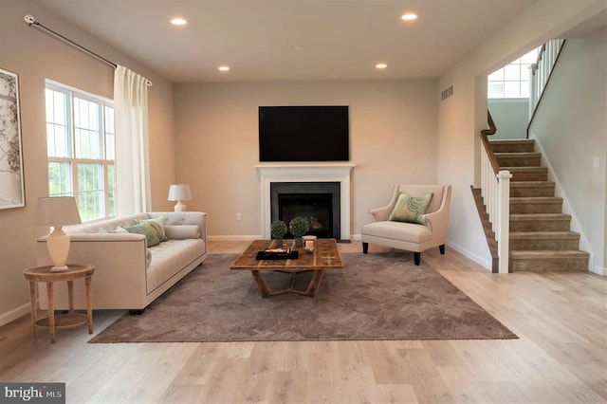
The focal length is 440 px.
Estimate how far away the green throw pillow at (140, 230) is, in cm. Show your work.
Endpoints: (131, 224), (158, 244)
Actual size ≈ 34.5 cm
Size in pixels = √((158 - 131)² + (244 - 224)²) = 34 px
Distance = focal length × actual size / size in pixels = 440 × 34.5 / 34 = 446.5 cm
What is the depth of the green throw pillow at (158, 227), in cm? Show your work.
Endpoints: (142, 220), (167, 239)
Actual size ≈ 35.1 cm
Size in pixels = √((167 - 142)² + (239 - 220)²) = 31 px
Distance = focal length × actual size / size in pixels = 440 × 35.1 / 31 = 498.2 cm
